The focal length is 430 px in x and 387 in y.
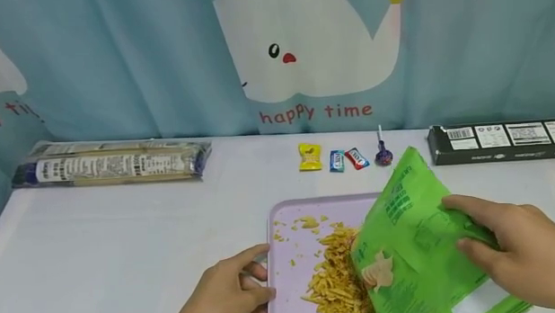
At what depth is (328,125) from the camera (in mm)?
711

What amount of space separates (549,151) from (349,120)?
315mm

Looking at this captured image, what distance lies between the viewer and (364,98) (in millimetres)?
660

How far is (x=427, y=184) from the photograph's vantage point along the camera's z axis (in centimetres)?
40.7

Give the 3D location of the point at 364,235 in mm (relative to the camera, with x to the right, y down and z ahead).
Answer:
(97, 98, 465)

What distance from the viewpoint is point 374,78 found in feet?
2.06

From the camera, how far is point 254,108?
0.67 m

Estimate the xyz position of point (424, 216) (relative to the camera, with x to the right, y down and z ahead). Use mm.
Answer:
(136, 62, 380)

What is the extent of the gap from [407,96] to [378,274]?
13.37 inches

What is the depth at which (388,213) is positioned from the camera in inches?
16.81

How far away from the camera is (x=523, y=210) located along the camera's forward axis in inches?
11.00

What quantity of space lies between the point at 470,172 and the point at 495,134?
73 mm

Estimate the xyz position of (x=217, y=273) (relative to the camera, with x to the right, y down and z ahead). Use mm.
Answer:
(-66, 142, 473)

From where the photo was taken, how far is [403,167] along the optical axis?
458 mm

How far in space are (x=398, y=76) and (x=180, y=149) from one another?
34.3 centimetres

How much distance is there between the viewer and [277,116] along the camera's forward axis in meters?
0.69

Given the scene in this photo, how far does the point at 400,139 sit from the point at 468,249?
0.42 m
